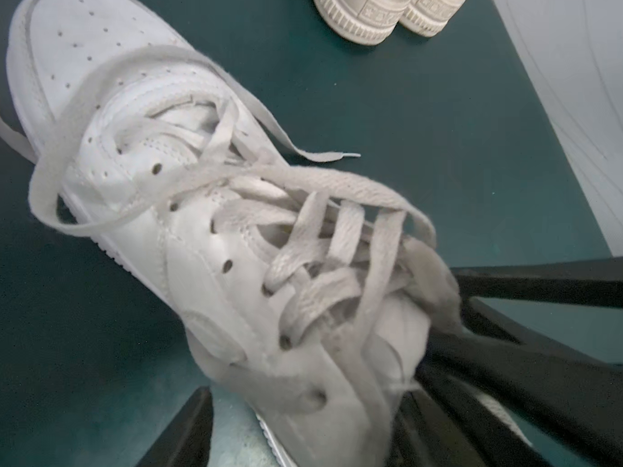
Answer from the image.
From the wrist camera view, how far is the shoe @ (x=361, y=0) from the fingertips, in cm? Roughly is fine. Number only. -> 24
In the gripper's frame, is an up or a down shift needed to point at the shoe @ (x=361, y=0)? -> up
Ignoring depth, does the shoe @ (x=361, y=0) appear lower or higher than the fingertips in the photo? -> higher
